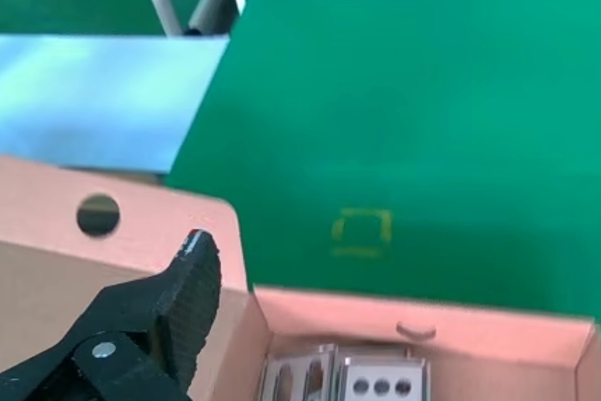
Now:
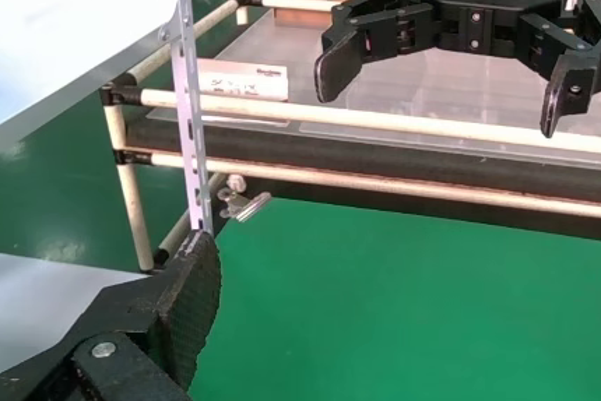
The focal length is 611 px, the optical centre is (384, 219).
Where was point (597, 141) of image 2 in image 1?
out of view
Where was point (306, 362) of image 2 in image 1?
[410, 91]
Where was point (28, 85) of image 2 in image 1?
out of view
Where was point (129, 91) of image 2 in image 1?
out of view
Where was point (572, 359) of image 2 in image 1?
out of view
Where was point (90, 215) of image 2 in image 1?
[105, 19]
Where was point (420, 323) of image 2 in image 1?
[545, 33]
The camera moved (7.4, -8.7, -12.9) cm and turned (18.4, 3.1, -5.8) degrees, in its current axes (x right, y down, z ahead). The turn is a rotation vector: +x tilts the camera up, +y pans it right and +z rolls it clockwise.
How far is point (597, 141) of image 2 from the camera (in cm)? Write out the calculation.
Match in image 1: out of view, so can't triangulate
Estimated depth ≈ 92.7 cm
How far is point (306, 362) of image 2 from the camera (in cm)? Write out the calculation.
Match in image 1: (410, 91)
Lens distortion: small
Without the rotation = (410, 91) rotated by (-18.4, -3.1, 5.8) degrees = (379, 291)
Shift in x = 379 - 306 = 73 px
Pixels from centre = 379 - 384 = -5 px
Depth = (focal length × move right - pixels from centre × move ahead) / shift = (611 × 7.4 - (-5) × (-12.9)) / 73 = (4521.4 - 64.5) / 73 = 4456.9 / 73 = 61.1 cm
